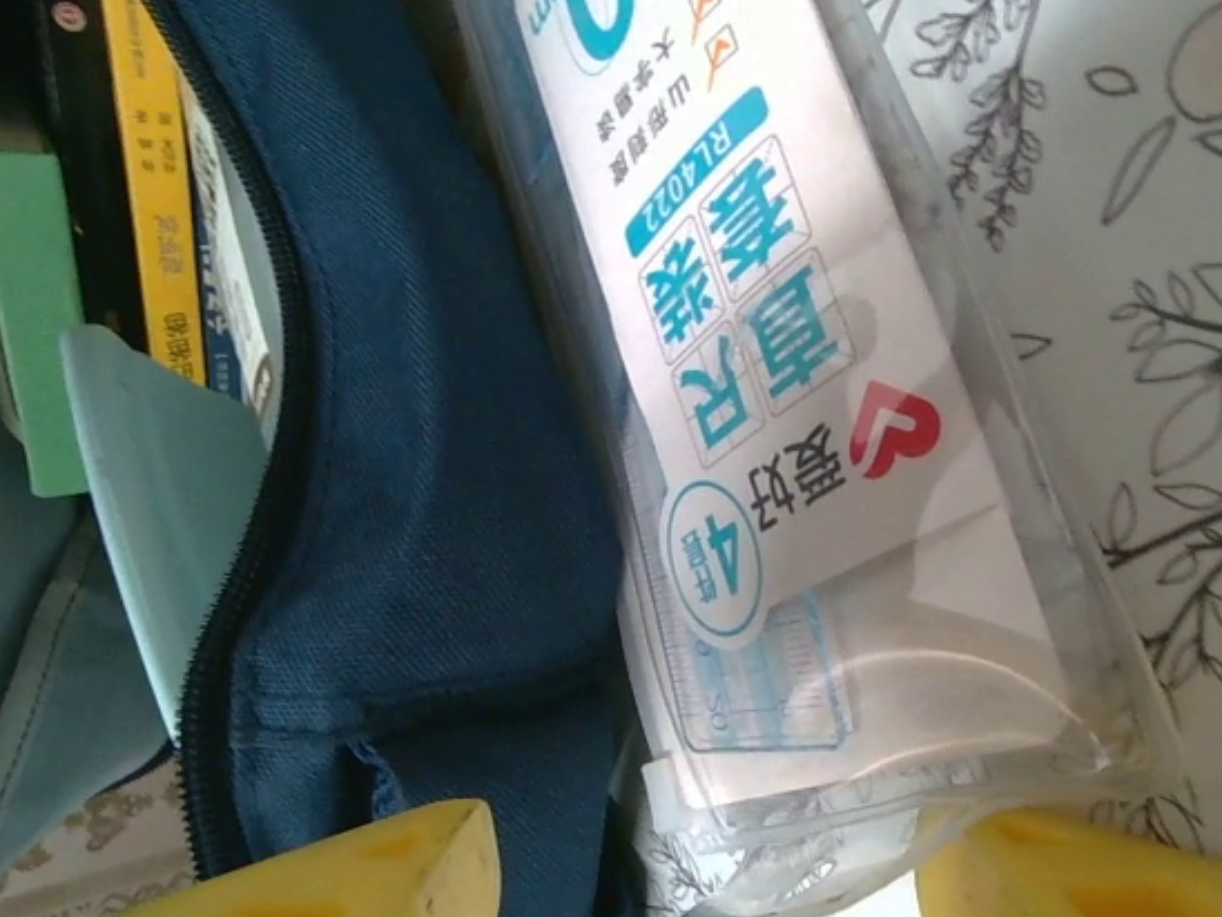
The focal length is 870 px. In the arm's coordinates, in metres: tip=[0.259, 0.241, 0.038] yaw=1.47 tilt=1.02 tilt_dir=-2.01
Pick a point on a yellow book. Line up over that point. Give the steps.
Yellow book: pixel (143, 68)
Where the gripper would land: (882, 771)
Gap right in the picture ≈ -0.189 m
Gap up in the picture ≈ 0.125 m
Picture right, in the arm's axes = (cos(yaw), sin(yaw)) = (cos(1.47), sin(1.47)) = (0.101, 0.995)
Picture up, in the arm's axes = (-sin(yaw), cos(yaw)) = (-0.995, 0.101)
Move = gap right · picture right + gap up · picture up = -0.189 · (0.101, 0.995) + 0.125 · (-0.995, 0.101) = (-0.143, -0.175) m
Goal = tip + move = (0.259, 0.241) + (-0.143, -0.175) = (0.116, 0.066) m
Length of the move = √((-0.143)² + (-0.175)²) = 0.226 m
Lined up before moving (within 0.02 m)? 0.226 ≥ 0.02, so no
